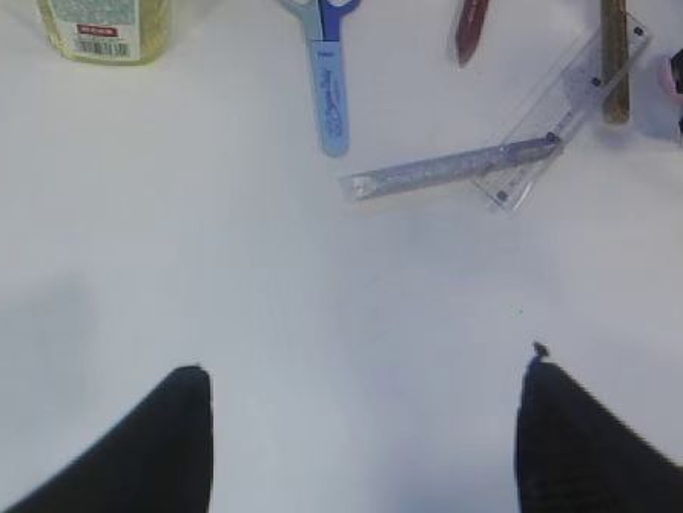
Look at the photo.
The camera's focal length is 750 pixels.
pixel column 450, row 436 depth (from camera):
38.7 centimetres.
pixel column 301, row 398 depth (from camera):
37.8 centimetres.
est. distance pixel column 674, row 354 to pixel column 505, row 72:
18.8 centimetres.
which farther pixel column 505, row 72 vs pixel column 3, row 142:
Pixel column 505, row 72.
